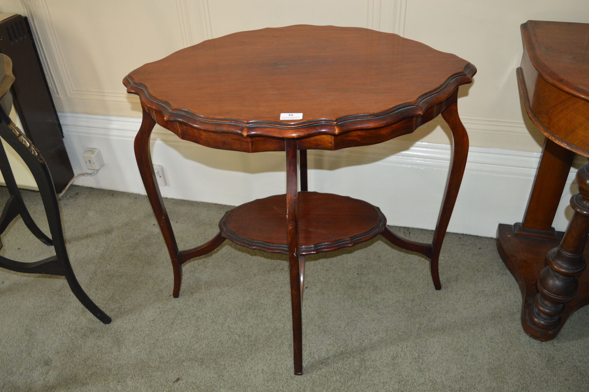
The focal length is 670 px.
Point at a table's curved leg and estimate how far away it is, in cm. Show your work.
Location: (294, 250)
Edges: (290, 140), (297, 374)
Size in the image = √((297 - 290)² + (374 - 140)²) = 234 px
Physical size ≈ 58.0 cm
Depth = focal length · physical size / size in the image = 670 · 58.0 / 234 = 166.1 cm
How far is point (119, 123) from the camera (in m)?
2.583
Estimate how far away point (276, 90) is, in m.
1.653
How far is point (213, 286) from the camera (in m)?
2.232
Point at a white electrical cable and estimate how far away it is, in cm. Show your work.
Location: (75, 179)
Edges: (57, 194), (99, 168)
Size in the image = √((99 - 57)² + (194 - 168)²) = 49 px
Physical size ≈ 20.0 cm
Depth = focal length · physical size / size in the image = 670 · 20.0 / 49 = 273.5 cm
